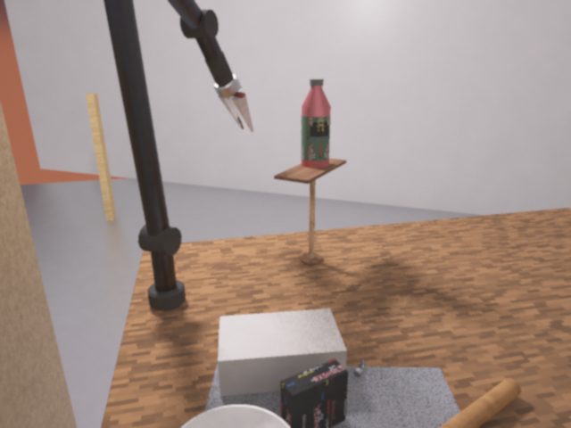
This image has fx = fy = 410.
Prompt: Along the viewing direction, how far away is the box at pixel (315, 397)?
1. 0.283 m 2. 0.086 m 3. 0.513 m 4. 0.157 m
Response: 3.

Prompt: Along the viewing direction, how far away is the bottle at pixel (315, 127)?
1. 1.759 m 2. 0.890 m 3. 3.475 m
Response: 2.

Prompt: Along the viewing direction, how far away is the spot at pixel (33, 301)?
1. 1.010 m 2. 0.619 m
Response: 1.

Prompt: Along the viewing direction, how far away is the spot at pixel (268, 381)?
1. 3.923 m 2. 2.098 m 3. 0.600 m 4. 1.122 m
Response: 3.

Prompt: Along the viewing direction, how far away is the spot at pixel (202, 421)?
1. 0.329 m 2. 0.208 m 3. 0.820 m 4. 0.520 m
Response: 4.

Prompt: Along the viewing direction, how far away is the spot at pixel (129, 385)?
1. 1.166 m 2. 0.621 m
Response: 2.

